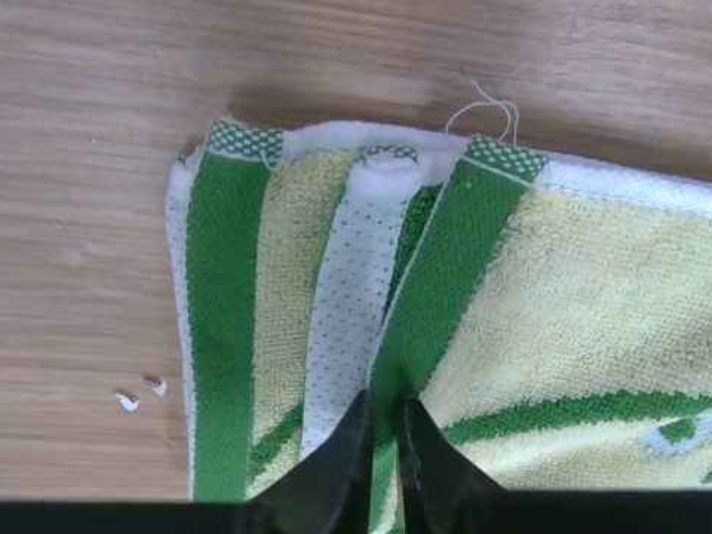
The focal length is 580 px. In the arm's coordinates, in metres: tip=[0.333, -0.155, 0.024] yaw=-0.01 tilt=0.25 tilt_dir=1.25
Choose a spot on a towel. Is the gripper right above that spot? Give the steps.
Towel: pixel (602, 325)
Going straight down, the gripper lands at: (385, 375)
Error right in the image ~ 0.052 m
Error up in the image ~ 0.024 m
Image right, in the arm's axes = (cos(yaw), sin(yaw)) = (cos(-0.01), sin(-0.01)) = (1.000, -0.010)
Image up, in the arm's axes = (-sin(yaw), cos(yaw)) = (0.010, 1.000)
Move = error right * image right + error up * image up = 0.052 * (1.000, -0.010) + 0.024 * (0.010, 1.000) = (0.052, 0.023) m
Target = tip + move = (0.333, -0.155) + (0.052, 0.023) = (0.385, -0.132) m
Length of the move = sqrt(0.052**2 + 0.023**2) = 0.057 m
Lined up (within 0.02 m)? 0.057 >= 0.02, so no
